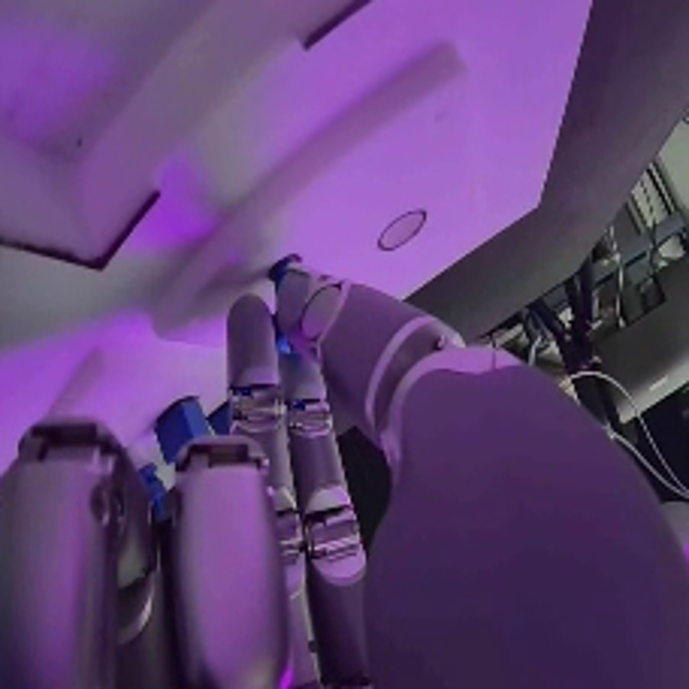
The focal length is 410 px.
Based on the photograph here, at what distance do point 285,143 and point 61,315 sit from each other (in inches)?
2.75

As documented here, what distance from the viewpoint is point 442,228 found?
189 mm

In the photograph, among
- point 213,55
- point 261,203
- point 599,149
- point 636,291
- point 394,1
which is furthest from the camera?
point 636,291

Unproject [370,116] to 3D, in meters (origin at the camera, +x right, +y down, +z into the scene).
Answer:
(0.006, -0.048, 0.102)

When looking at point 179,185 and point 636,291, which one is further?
point 636,291

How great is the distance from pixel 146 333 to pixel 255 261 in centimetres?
4.2

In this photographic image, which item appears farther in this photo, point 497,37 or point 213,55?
point 497,37

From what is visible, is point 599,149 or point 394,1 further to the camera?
point 599,149

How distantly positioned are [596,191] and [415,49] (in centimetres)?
26.5

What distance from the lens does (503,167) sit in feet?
0.564

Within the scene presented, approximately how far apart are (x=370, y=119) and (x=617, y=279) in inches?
58.41

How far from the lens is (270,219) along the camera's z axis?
11.2cm

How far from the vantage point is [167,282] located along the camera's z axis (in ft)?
0.390

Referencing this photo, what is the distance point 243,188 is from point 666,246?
5.587ft

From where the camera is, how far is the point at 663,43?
0.433ft

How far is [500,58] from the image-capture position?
109 mm

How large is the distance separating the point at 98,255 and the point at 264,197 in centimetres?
5.1

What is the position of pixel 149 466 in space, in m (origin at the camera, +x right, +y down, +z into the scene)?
(-0.107, 0.049, 0.204)

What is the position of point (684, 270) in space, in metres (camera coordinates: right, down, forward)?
(1.229, -0.284, 1.175)

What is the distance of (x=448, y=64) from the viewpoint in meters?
0.099

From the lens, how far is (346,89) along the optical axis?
0.096m

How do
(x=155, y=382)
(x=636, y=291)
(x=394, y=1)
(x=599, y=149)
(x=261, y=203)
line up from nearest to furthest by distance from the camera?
(x=394, y=1), (x=261, y=203), (x=155, y=382), (x=599, y=149), (x=636, y=291)

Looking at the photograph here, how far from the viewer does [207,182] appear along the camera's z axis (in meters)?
0.097
